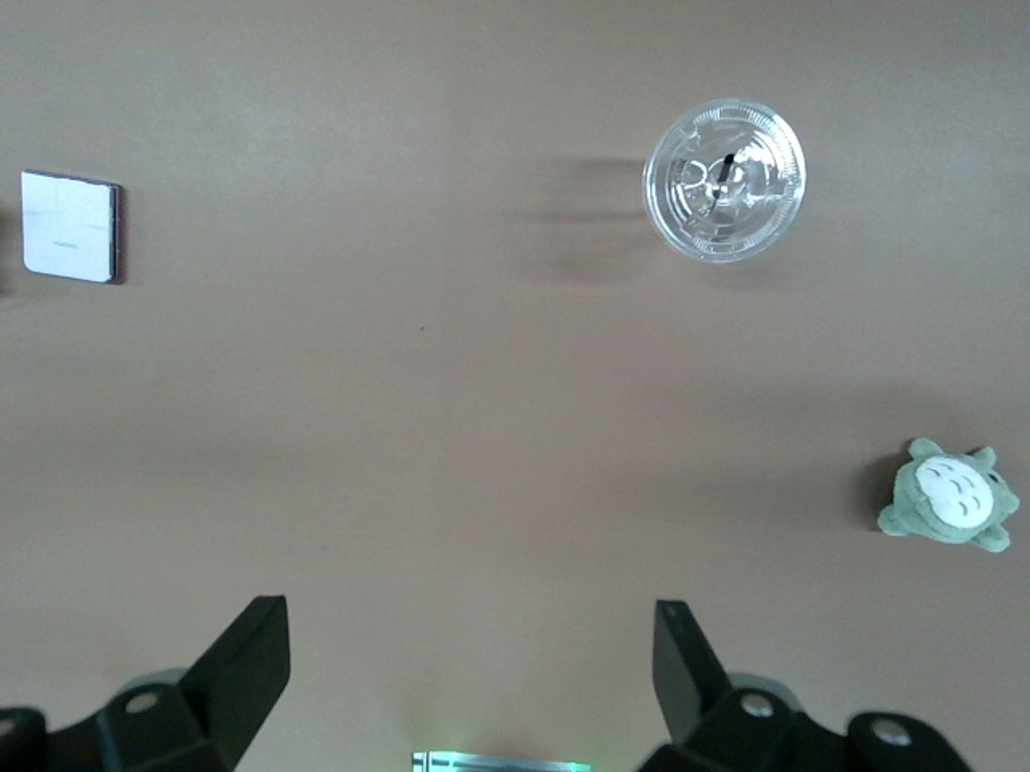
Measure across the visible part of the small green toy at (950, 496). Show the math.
Physical size ≈ 7.7 cm
Endpoints: (943, 543), (957, 454)
Size in pixels = sqrt((957 - 943)^2 + (543 - 454)^2) = 90 px
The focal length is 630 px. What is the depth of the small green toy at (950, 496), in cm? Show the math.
Distance = focal length * physical size / size in pixels = 630 * 7.7 / 90 = 53.9 cm
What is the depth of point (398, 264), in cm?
54.8
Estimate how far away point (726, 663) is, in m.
0.633
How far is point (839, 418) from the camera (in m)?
0.567
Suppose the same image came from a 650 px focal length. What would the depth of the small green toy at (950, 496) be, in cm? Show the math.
Distance = focal length * physical size / size in pixels = 650 * 7.7 / 90 = 55.6 cm
